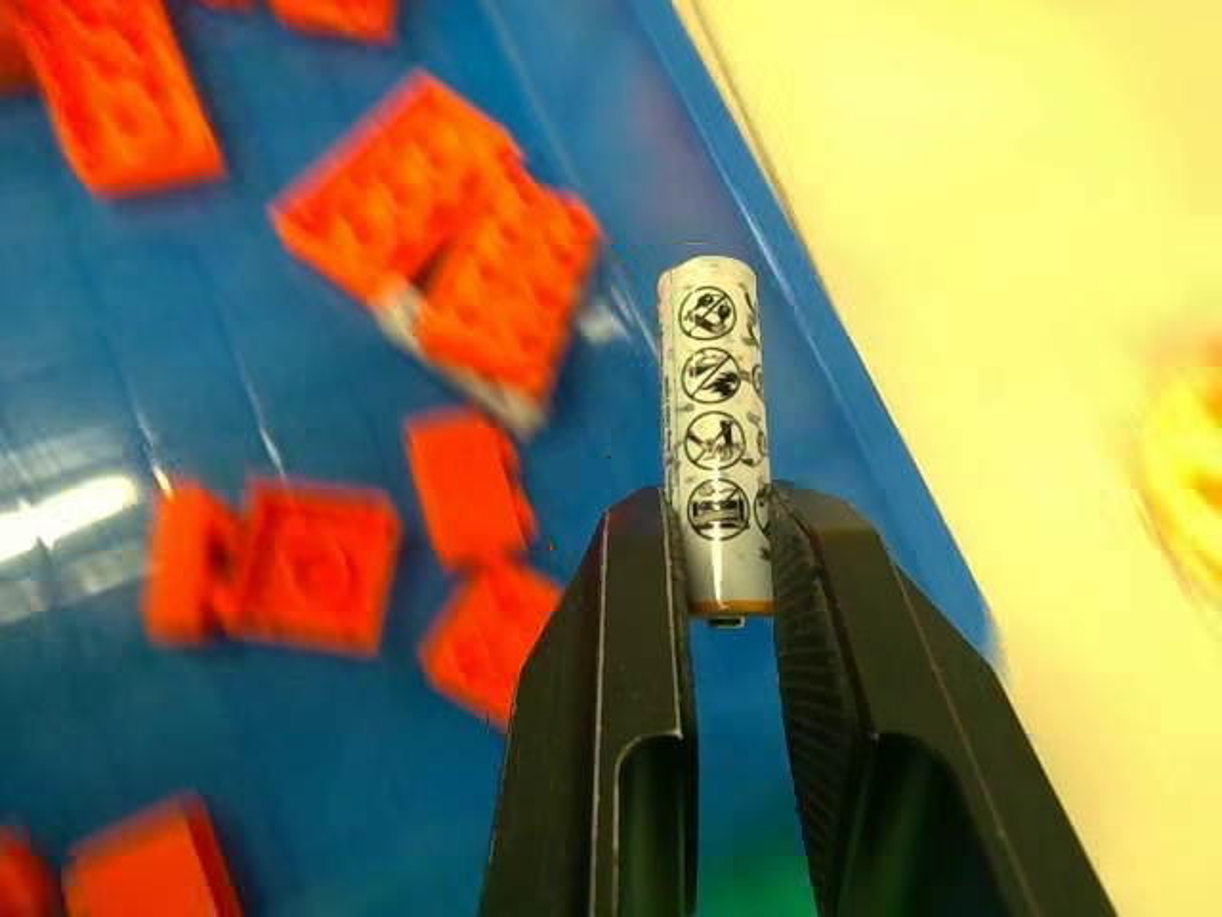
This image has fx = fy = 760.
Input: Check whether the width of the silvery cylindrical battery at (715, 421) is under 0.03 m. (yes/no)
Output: yes
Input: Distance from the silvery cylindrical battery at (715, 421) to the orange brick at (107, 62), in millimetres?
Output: about 186 mm
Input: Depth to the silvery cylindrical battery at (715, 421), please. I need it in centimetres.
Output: about 9.9 cm
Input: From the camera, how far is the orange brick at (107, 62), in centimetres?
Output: about 18.3 cm
